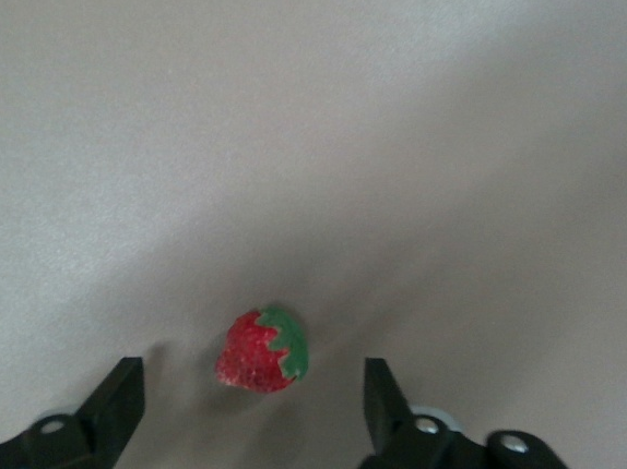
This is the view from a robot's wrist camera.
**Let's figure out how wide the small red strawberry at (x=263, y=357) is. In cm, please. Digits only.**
3.1

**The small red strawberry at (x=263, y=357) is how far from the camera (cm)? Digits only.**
15.3

